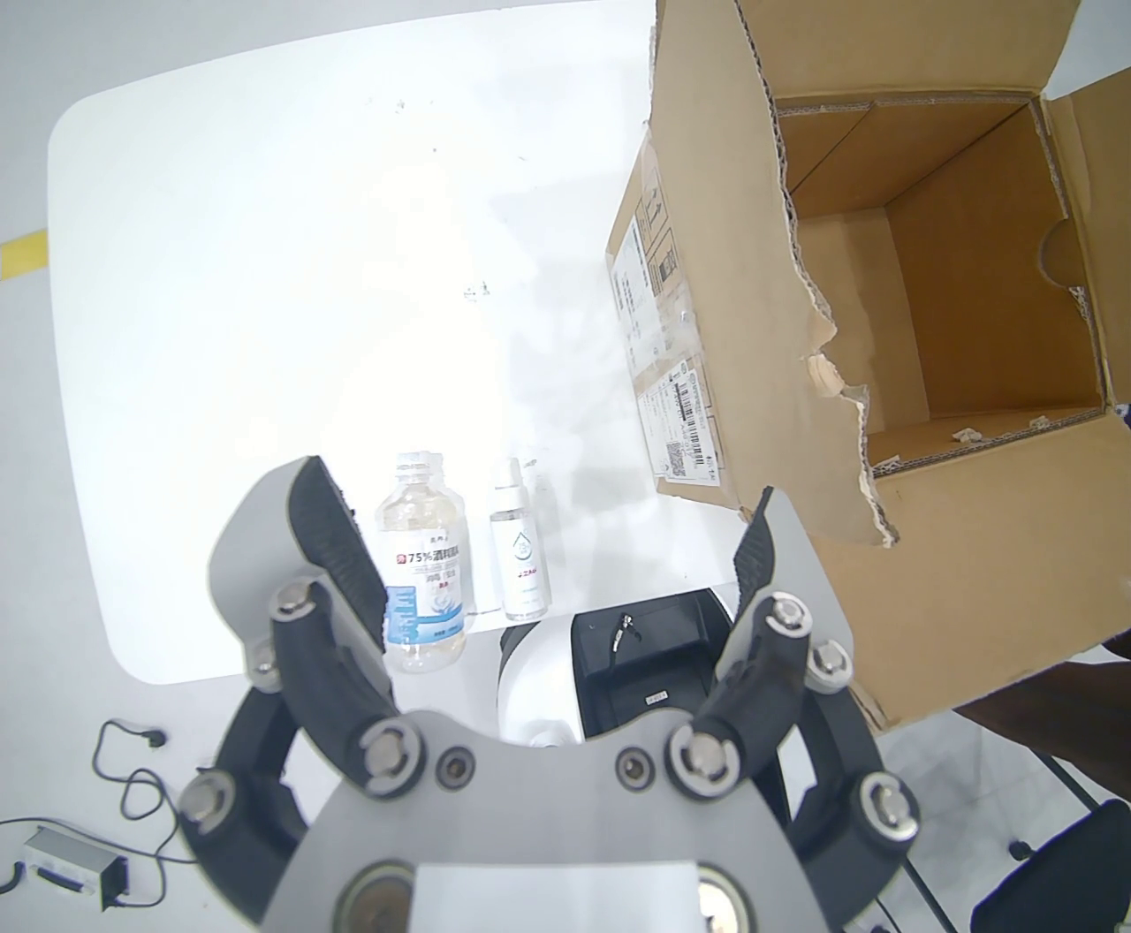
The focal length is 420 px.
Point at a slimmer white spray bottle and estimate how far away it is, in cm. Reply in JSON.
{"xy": [519, 565], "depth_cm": 36.0}
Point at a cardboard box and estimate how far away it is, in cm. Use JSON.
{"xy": [937, 276], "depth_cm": 36.9}
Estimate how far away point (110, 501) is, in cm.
37.5
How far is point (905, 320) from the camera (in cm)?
40.7
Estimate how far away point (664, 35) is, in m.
0.166
